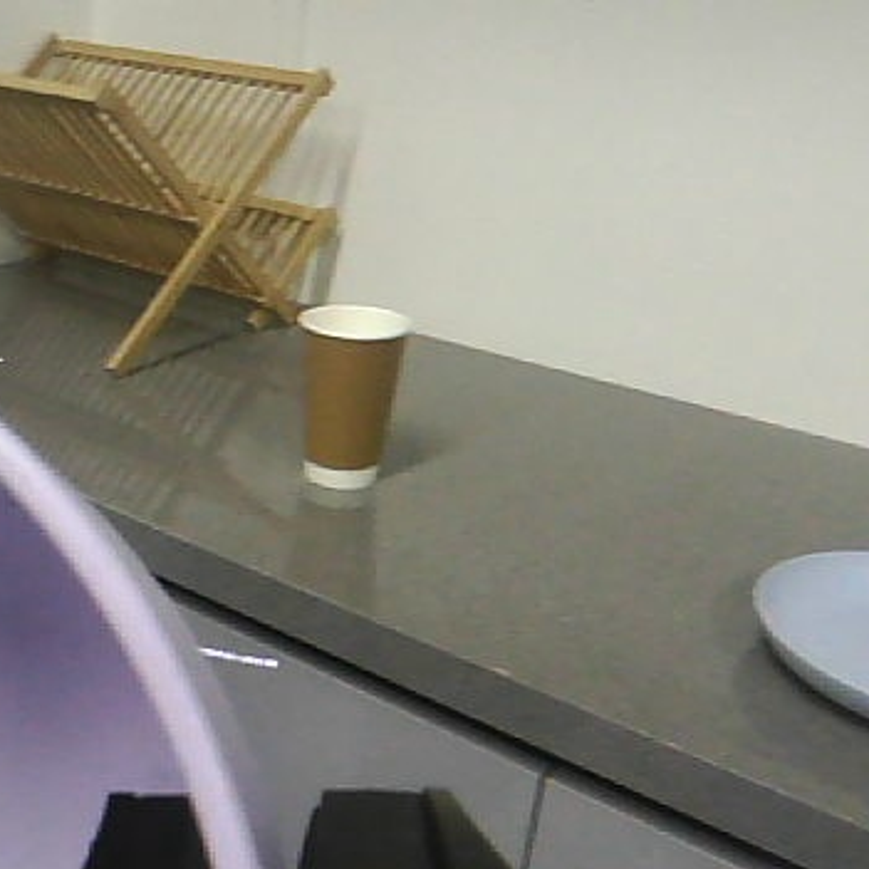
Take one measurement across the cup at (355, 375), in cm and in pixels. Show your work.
Physical size ≈ 14.9 cm
Edges: (355, 305), (355, 488)
Size in pixels = 488 − 305 = 183 px
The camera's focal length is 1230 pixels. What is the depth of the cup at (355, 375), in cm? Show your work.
Distance = focal length × physical size ÷ size in pixels = 1230 × 14.9 ÷ 183 = 100.1 cm
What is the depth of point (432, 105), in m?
1.343
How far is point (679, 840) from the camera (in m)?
0.716
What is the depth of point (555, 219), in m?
1.309
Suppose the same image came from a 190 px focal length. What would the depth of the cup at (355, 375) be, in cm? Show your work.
Distance = focal length × physical size ÷ size in pixels = 190 × 14.9 ÷ 183 = 15.5 cm
